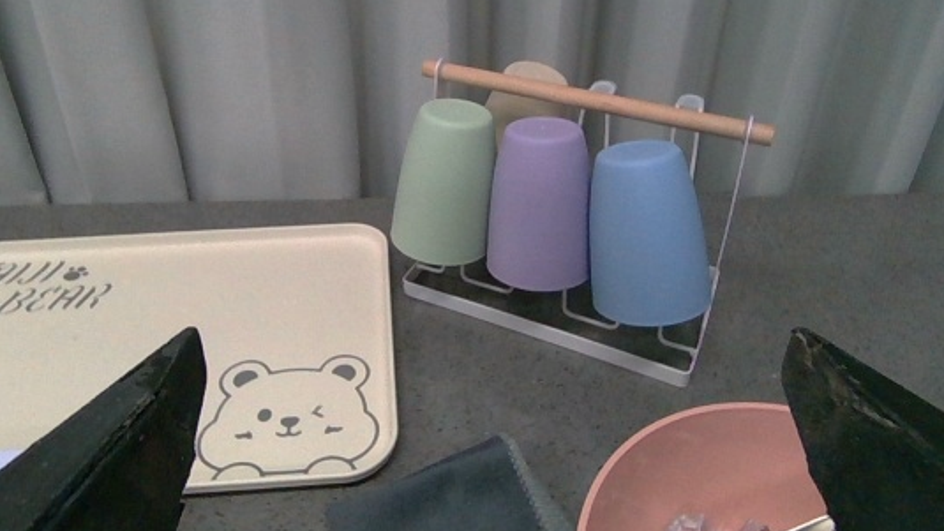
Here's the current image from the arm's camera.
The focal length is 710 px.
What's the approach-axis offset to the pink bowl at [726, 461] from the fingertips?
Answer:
16.2 cm.
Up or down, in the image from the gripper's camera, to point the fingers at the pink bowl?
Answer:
Down.
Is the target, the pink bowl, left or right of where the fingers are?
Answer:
Right.
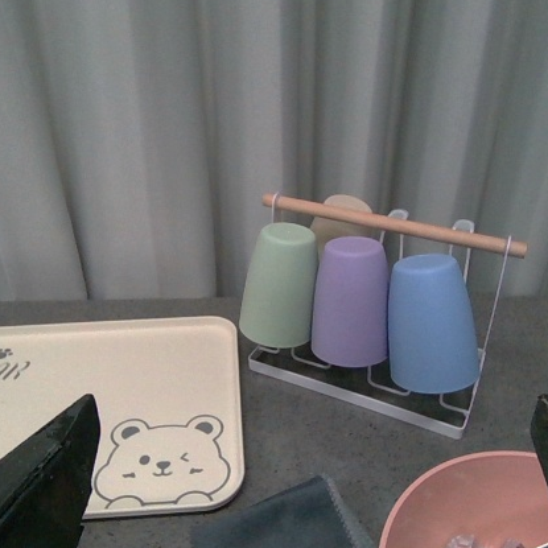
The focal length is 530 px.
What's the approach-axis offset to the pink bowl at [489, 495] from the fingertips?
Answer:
16.1 cm.
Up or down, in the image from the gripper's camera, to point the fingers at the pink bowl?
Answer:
Down.
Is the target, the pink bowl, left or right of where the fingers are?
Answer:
Right.
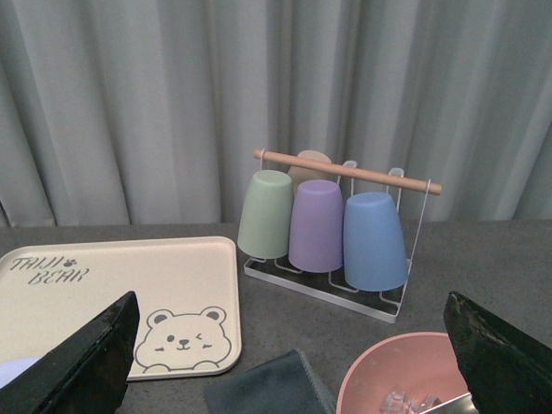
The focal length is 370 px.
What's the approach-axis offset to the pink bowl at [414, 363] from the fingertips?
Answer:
16.1 cm.
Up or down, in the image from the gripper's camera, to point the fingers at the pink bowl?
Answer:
Down.
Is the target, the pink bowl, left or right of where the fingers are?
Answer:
Right.
